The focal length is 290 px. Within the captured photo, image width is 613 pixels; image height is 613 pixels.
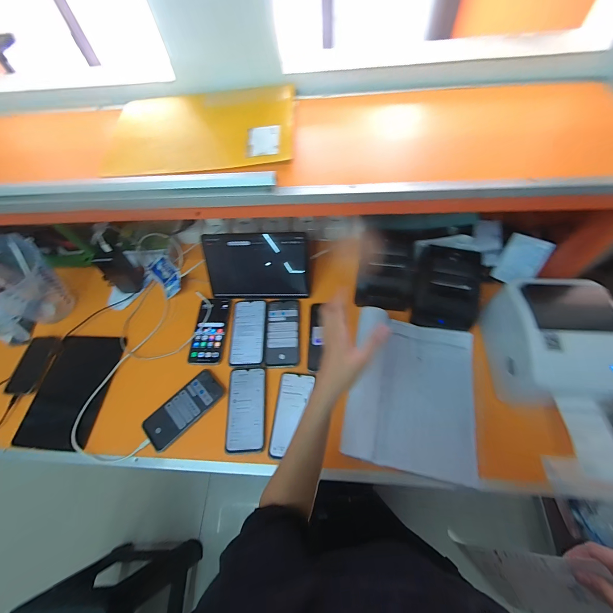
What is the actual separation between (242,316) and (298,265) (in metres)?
0.185

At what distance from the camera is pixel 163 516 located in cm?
128.2

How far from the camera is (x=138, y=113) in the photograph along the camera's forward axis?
57.8cm

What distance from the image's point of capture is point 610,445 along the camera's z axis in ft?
1.510

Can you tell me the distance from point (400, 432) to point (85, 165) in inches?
47.15

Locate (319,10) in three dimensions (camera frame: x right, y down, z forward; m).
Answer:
(0.071, -1.660, 1.642)

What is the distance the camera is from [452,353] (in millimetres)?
608

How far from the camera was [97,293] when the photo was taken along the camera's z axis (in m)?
0.853

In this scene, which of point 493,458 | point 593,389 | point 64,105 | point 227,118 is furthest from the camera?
point 64,105

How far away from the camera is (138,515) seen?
124.3cm

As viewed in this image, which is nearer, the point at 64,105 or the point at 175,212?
the point at 175,212

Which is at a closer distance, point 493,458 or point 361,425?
point 361,425

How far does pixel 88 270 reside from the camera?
829 millimetres

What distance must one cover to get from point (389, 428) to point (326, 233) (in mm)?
514

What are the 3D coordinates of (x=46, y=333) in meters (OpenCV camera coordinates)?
(-0.651, 0.068, 0.733)

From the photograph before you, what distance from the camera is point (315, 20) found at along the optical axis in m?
1.693

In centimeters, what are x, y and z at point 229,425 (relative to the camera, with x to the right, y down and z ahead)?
(-15.7, 24.1, 59.4)

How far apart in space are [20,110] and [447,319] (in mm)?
1205

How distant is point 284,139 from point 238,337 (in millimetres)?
425

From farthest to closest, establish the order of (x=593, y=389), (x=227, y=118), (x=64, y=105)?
1. (x=64, y=105)
2. (x=227, y=118)
3. (x=593, y=389)

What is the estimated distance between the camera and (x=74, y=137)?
87.6cm

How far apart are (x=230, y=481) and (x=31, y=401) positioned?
85.2 centimetres

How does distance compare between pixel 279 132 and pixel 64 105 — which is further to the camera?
pixel 64 105
